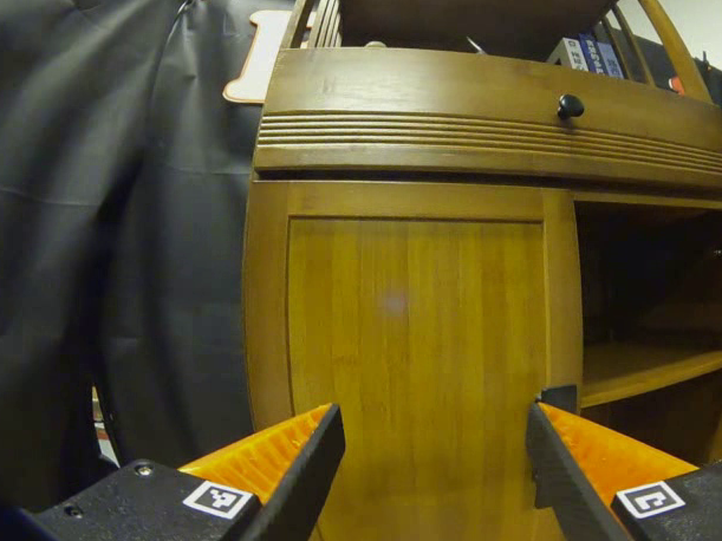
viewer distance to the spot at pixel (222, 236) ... 643 millimetres.
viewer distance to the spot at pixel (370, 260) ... 262 millimetres.
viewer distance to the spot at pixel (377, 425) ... 255 millimetres.
